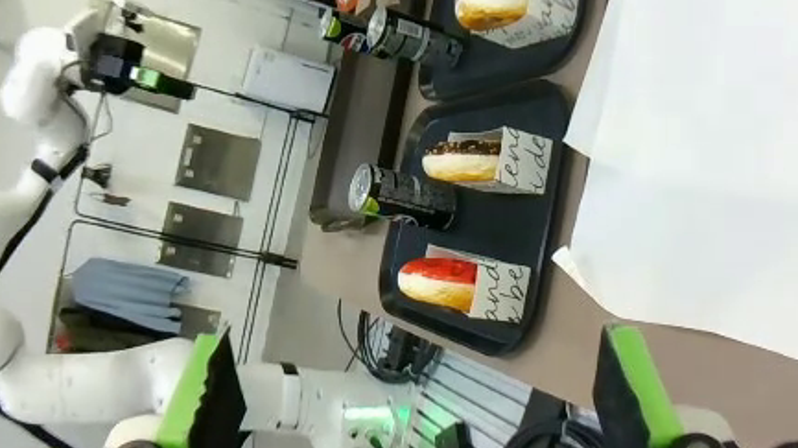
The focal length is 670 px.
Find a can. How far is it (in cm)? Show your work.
Pixel: (389, 194)
Edge pixels: (350, 185), (455, 207)
Apparent span = sqrt((455 - 350)^2 + (207 - 185)^2) = 107 px
Real span: about 12.0 cm
Depth = focal length * real span / apparent span = 670 * 12.0 / 107 = 75.1 cm
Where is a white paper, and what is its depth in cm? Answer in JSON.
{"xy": [774, 117], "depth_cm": 36.9}
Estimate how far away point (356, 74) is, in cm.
117.5
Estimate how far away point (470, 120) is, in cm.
75.9
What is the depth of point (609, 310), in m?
0.44
